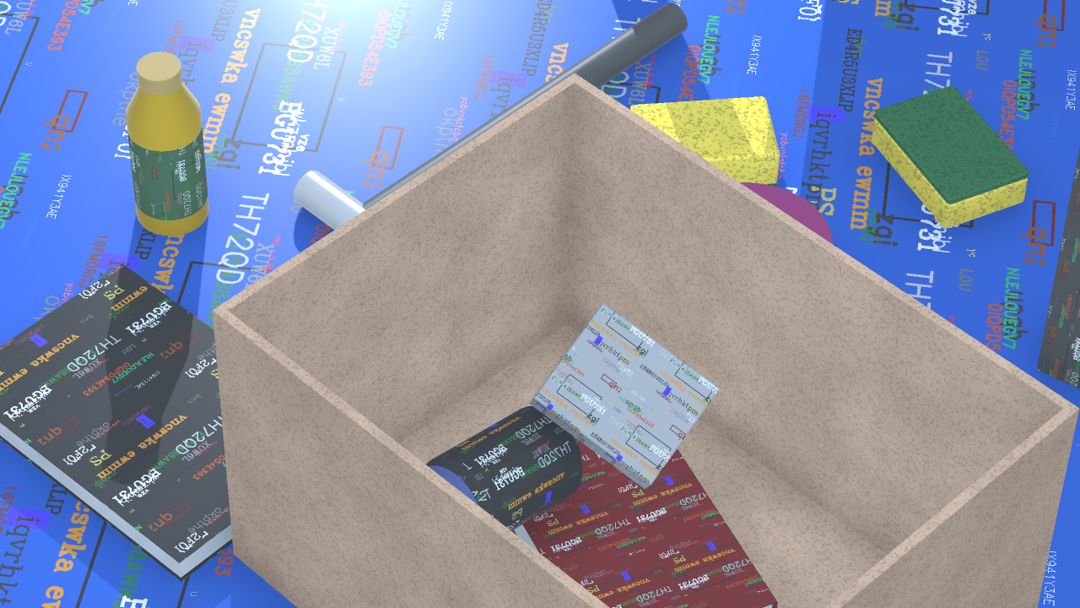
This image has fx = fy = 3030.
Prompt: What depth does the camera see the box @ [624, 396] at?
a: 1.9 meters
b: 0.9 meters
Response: a: 1.9 meters

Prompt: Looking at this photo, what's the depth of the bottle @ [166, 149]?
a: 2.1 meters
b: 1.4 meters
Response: a: 2.1 meters

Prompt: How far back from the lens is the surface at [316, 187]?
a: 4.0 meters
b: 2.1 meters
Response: b: 2.1 meters

